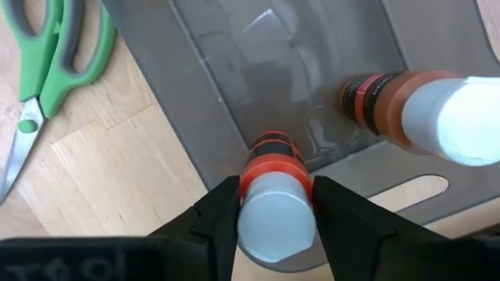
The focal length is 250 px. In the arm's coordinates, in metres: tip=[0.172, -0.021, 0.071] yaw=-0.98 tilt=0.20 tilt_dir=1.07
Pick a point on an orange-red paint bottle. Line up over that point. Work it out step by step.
Orange-red paint bottle: pixel (273, 222)
Spot straight below the gripper: (275, 183)
Gap right in the image ≈ 0.000 m
Gap up in the image ≈ -0.002 m
Image right, in the arm's axes = (cos(yaw), sin(yaw)) = (cos(-0.98), sin(-0.98)) = (0.557, -0.830)
Image up, in the arm's axes = (-sin(yaw), cos(yaw)) = (0.830, 0.557)
Move = gap right × image right + gap up × image up = 0.000 × (0.557, -0.830) + (-0.002) × (0.830, 0.557) = (-0.002, -0.001) m
Target = tip + move = (0.172, -0.021) + (-0.002, -0.001) = (0.170, -0.022) m
Length of the move = √((-0.002)² + (-0.001)²) = 0.002 m
Lined up before moving (within 0.02 m)? 0.002 < 0.02, so yes
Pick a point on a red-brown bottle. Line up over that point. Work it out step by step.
Red-brown bottle: pixel (414, 110)
Spot straight below the gripper: (275, 183)
Gap right in the image ≈ 0.046 m
Gap up in the image ≈ 0.033 m
Image right, in the arm's axes = (cos(yaw), sin(yaw)) = (cos(-0.98), sin(-0.98)) = (0.557, -0.830)
Image up, in the arm's axes = (-sin(yaw), cos(yaw)) = (0.830, 0.557)
Move = gap right × image right + gap up × image up = 0.046 × (0.557, -0.830) + 0.033 × (0.830, 0.557) = (0.053, -0.020) m
Target = tip + move = (0.172, -0.021) + (0.053, -0.020) = (0.225, -0.041) m
Length of the move = √(0.053² + (-0.020)²) = 0.057 m
Lined up before moving (within 0.02 m)? 0.057 ≥ 0.02, so no
